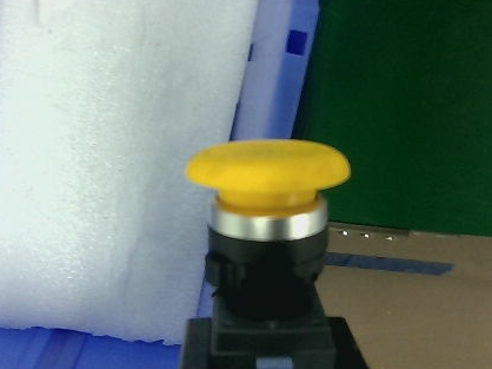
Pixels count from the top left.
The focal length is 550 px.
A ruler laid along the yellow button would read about 3.9 cm.
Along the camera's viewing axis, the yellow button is 12.4 cm out.
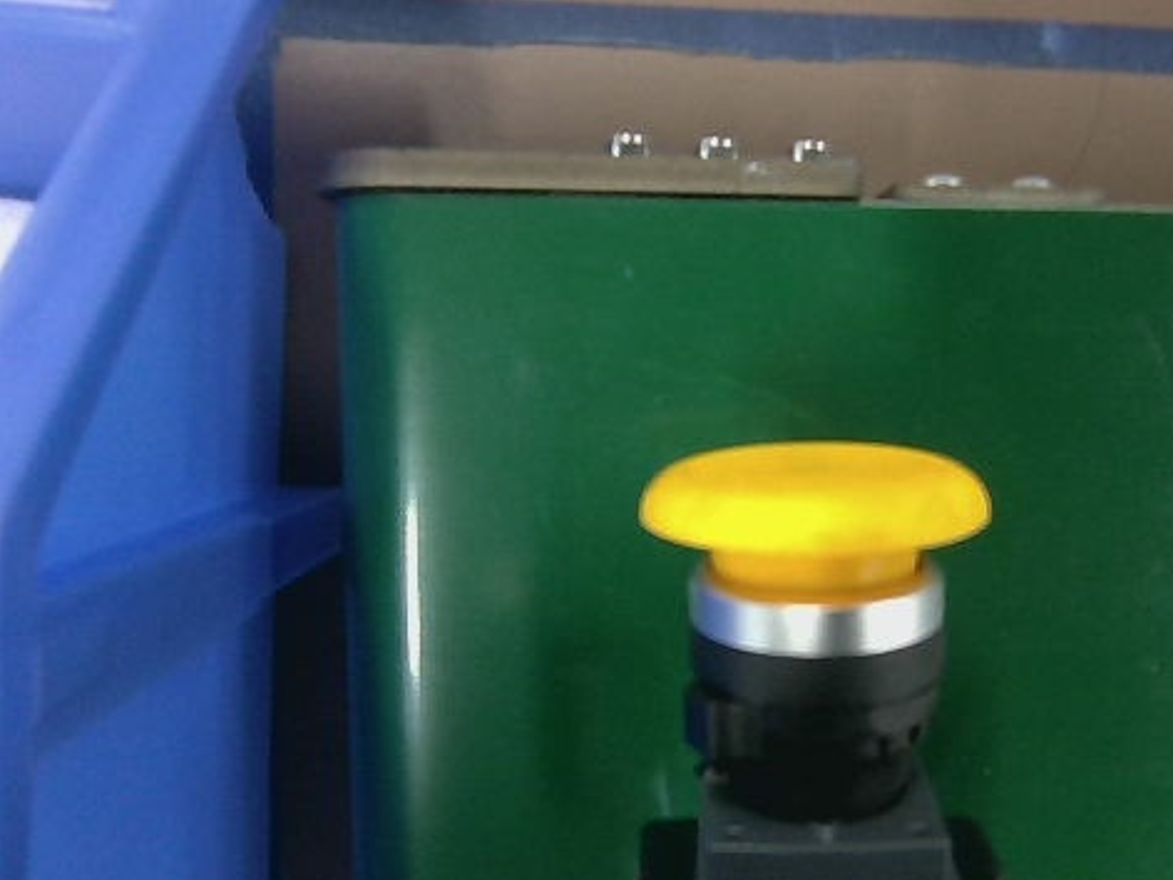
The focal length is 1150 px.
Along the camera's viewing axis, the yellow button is 12.1 cm out.
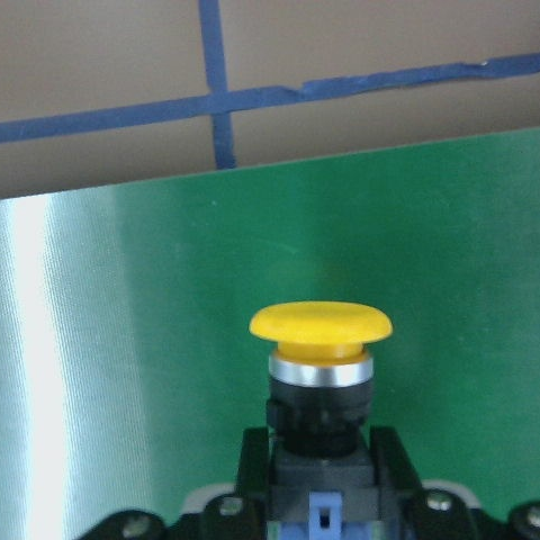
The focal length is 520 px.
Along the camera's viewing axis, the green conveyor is 20.0 cm out.
